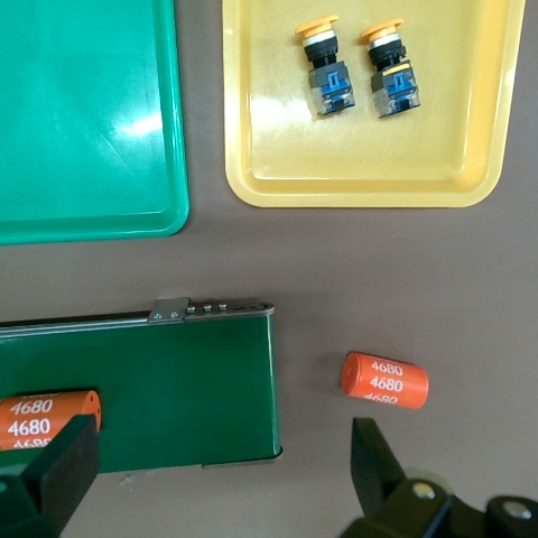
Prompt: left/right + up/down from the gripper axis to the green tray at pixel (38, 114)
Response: Left 19.3 centimeters; up 17.8 centimeters.

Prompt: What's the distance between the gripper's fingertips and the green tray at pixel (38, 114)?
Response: Approximately 37.4 centimeters.

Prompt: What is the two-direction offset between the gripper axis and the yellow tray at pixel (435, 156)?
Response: Right 19.3 centimeters; up 14.3 centimeters.

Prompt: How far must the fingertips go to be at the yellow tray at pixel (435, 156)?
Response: approx 37.4 centimeters

